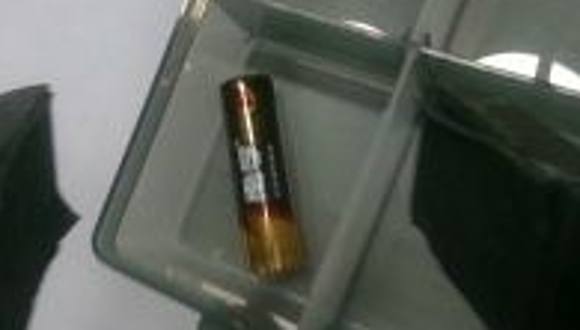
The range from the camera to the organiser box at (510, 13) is 17 centimeters.
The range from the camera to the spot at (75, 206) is 19 centimeters.
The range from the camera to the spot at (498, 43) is 17 centimeters.
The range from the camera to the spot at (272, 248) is 16 centimeters.
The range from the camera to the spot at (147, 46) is 19 centimeters.
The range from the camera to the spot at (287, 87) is 17 centimeters.
